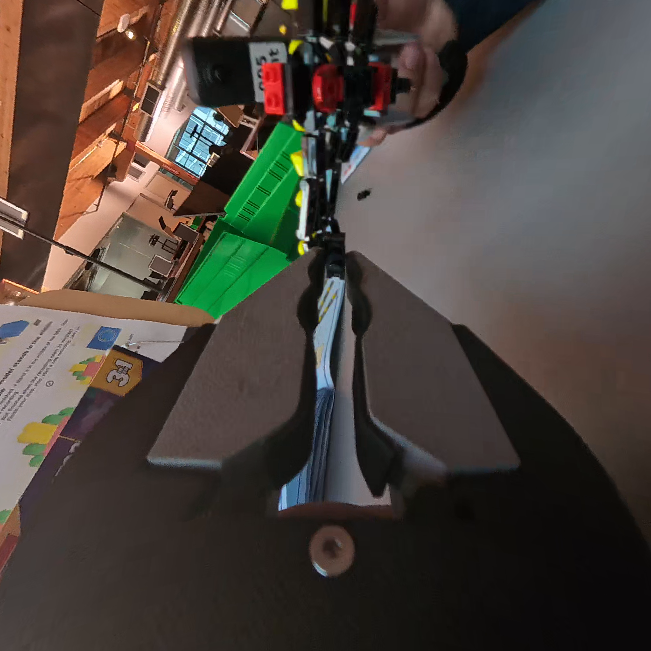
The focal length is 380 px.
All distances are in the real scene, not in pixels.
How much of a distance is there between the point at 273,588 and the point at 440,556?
0.022 m

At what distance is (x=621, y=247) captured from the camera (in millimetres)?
134

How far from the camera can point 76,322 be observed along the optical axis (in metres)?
0.438

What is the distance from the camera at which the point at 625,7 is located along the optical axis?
6.93 inches

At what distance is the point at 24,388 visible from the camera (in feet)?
1.244

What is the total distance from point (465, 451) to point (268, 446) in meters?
0.035

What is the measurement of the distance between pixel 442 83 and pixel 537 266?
0.173 m

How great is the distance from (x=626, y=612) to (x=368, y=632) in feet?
0.109

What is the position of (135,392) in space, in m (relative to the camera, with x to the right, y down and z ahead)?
(-0.039, 0.013, 0.080)

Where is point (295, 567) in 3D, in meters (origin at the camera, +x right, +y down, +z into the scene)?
(-0.004, 0.031, 0.052)

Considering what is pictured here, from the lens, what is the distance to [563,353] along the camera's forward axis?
0.454 ft

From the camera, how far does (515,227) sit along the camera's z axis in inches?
7.22

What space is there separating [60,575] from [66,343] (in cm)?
43.6

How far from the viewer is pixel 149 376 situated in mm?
83

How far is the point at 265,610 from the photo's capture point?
4.9 cm

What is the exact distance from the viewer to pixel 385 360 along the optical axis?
0.281 ft

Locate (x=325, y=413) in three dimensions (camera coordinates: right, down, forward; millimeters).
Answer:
(1, 56, 256)
